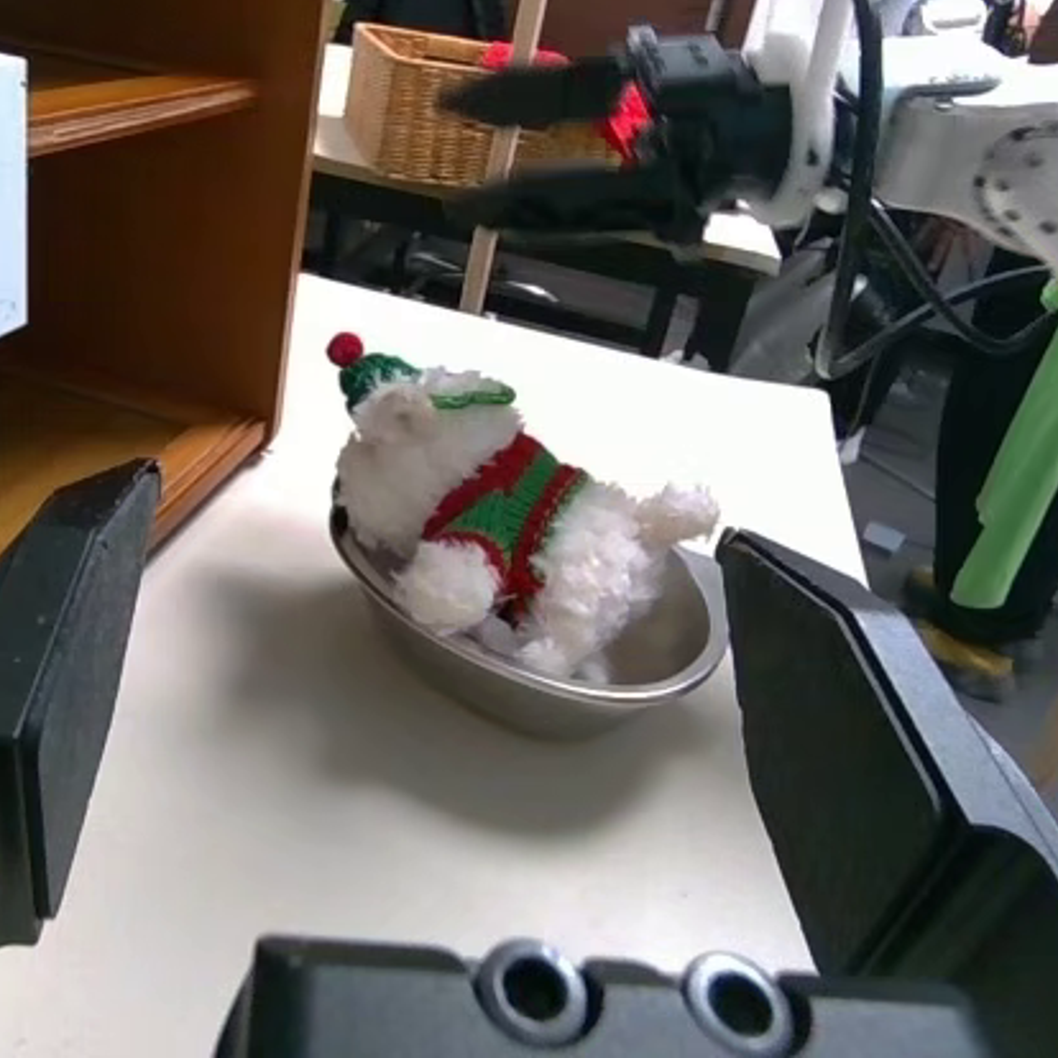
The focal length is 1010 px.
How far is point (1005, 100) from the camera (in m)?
0.329
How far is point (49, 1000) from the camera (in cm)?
24.3
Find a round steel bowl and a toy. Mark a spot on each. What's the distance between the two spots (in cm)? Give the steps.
Round steel bowl: at (673, 647), depth: about 37.8 cm
Toy: at (537, 558), depth: about 36.1 cm
Difference in the image plane: about 6.5 cm
Depth difference = 37.8 - 36.1 = 1.7 cm
Total distance = sqrt(difference in the image plane^2 + depth difference^2) = sqrt(6.5^2 + 1.7^2) = 6.7 cm
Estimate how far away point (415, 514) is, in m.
0.374
